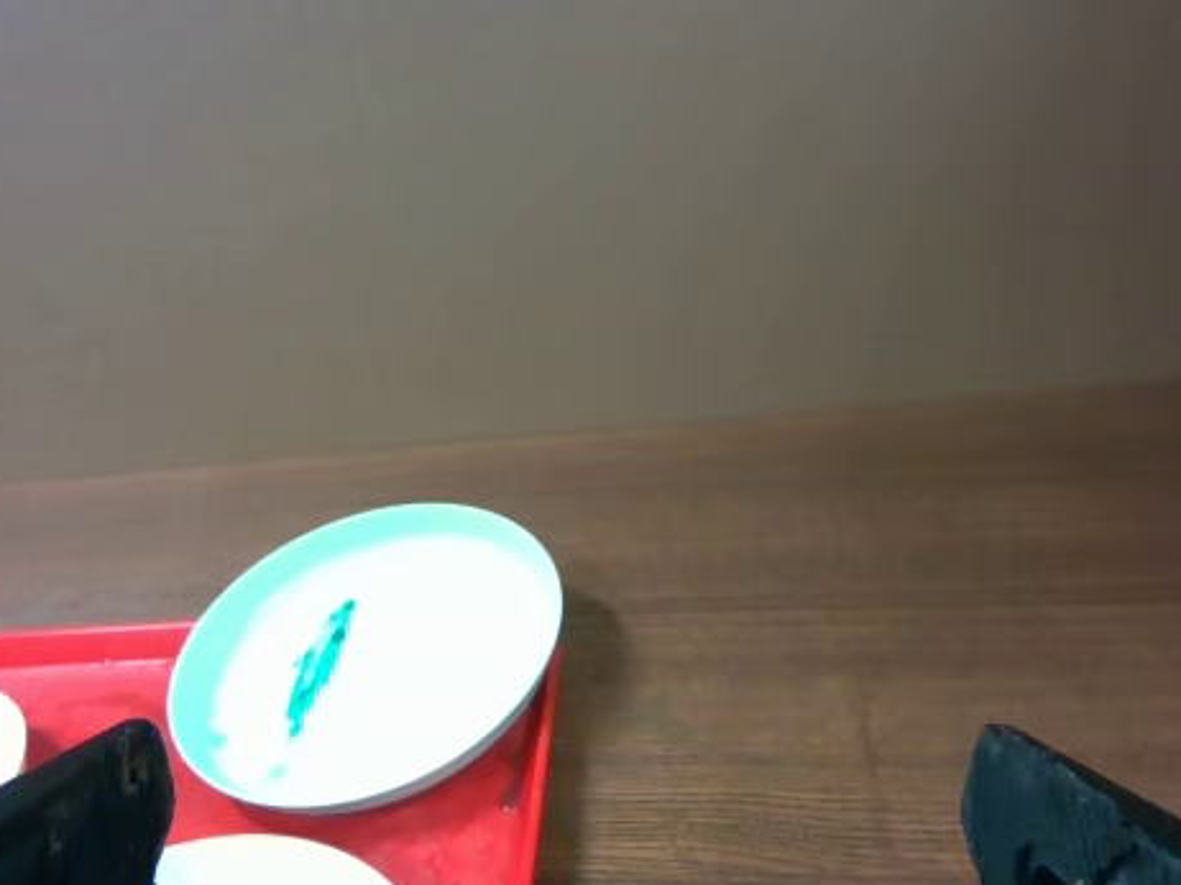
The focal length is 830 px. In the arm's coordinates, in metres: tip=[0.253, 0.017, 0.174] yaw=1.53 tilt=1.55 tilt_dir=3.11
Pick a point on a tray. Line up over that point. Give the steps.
Tray: pixel (484, 850)
Spot straight below the gripper: below the picture
Error right in the picture: about -0.056 m
Error up in the picture: about 0.138 m
Picture right, in the arm's axes = (cos(yaw), sin(yaw)) = (cos(1.53), sin(1.53)) = (0.041, 0.999)
Picture up, in the arm's axes = (-sin(yaw), cos(yaw)) = (-0.999, 0.041)
Move = error right * picture right + error up * picture up = -0.056 * (0.041, 0.999) + 0.138 * (-0.999, 0.041) = (-0.140, -0.050) m
Target = tip + move = (0.253, 0.017) + (-0.140, -0.050) = (0.113, -0.033) m
Distance to move = sqrt((-0.140)^2 + (-0.050)^2) = 0.149 m
Lined up before moving (within 0.02 m)? 0.149 >= 0.02, so no
